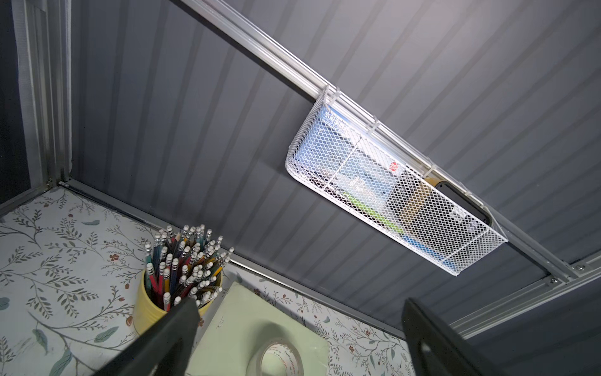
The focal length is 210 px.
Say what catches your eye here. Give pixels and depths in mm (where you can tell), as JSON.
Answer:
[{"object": "clear tape roll", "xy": [286, 355]}, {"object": "pale green flat box", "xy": [238, 319], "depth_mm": 442}]

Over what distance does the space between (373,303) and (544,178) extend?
51.7cm

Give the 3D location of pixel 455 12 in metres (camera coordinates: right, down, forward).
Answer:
(0.225, -0.239, 0.311)

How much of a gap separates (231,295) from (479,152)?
1.887ft

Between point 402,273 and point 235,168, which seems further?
point 402,273

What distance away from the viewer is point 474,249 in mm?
377

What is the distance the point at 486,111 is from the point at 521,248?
33.9 centimetres

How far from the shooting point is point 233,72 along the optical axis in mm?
371

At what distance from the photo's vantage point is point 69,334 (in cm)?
33.3

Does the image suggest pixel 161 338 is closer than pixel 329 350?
Yes

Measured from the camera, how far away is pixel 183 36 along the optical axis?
348 mm

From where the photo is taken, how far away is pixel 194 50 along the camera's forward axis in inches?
14.05

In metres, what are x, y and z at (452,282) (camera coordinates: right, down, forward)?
(0.437, 0.256, 0.620)

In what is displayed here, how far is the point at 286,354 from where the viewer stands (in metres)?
0.425

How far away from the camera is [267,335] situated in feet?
1.489

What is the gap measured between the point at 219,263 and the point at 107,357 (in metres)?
0.221

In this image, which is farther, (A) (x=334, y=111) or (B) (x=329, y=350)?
(B) (x=329, y=350)

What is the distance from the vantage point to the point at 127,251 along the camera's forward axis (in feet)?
1.483
